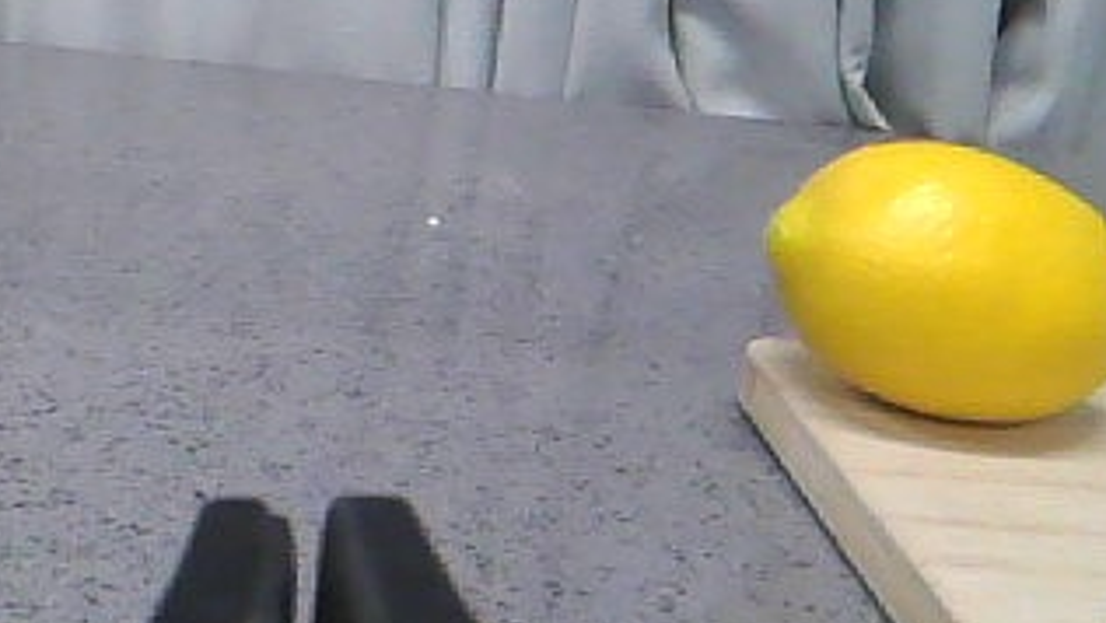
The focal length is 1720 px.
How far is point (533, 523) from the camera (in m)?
0.383
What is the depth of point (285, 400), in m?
0.432
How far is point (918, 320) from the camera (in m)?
0.391
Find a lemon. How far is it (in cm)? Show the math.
Location: (950, 278)
Edges: (894, 400), (1013, 162)
Size in the image = √((1013 - 894)² + (400 - 162)²) = 266 px
True size ≈ 6.2 cm
Depth = focal length × true size / size in the image = 1720 × 6.2 / 266 = 40.1 cm
